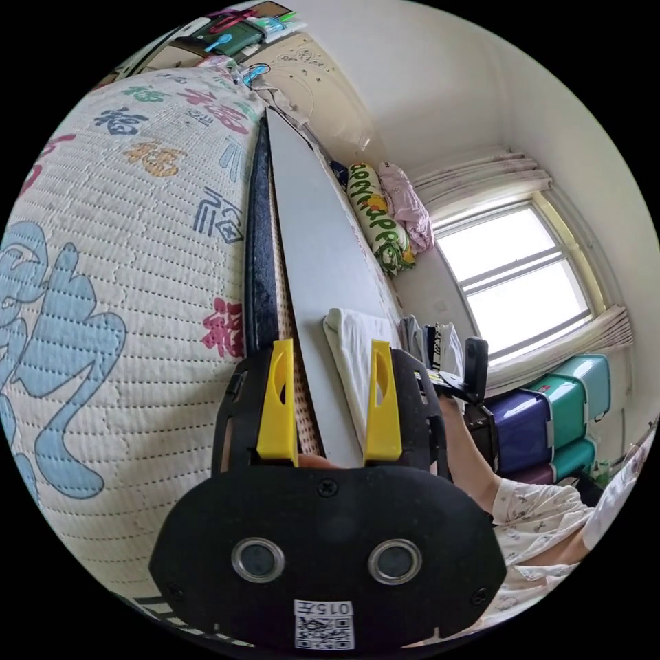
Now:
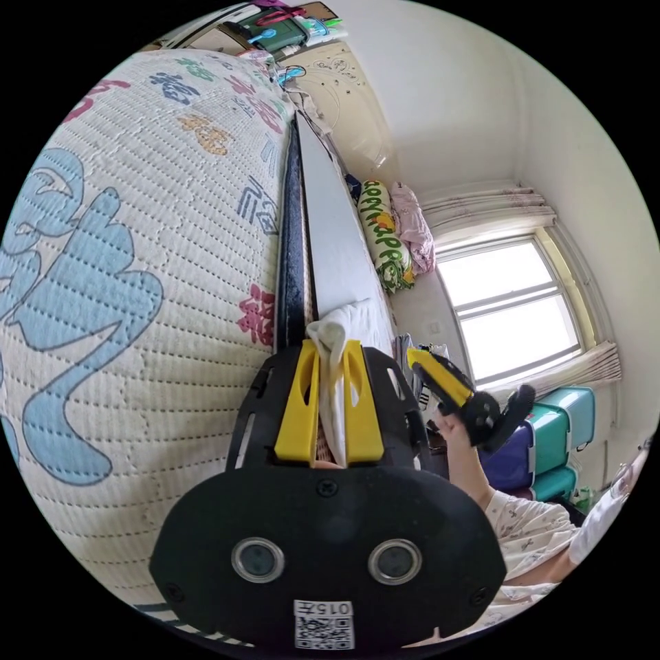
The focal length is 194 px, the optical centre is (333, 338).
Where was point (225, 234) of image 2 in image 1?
[181, 254]
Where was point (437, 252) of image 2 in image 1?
[435, 228]
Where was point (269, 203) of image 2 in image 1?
[230, 209]
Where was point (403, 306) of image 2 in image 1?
[406, 287]
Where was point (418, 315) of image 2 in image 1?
[422, 294]
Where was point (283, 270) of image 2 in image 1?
[249, 276]
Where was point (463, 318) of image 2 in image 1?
[469, 293]
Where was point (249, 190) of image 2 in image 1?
[206, 202]
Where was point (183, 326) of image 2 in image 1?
[147, 354]
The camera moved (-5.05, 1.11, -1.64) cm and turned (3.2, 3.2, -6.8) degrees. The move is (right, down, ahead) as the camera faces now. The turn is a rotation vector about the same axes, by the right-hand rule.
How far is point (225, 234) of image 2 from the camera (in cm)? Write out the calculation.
Match in image 1: (181, 254)
Lens distortion: too large to triangulate
Depth ≈ 18.6 cm
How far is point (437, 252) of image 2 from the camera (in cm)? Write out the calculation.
Match in image 1: (435, 228)
Lens distortion: too large to triangulate
Depth ≈ 271.9 cm
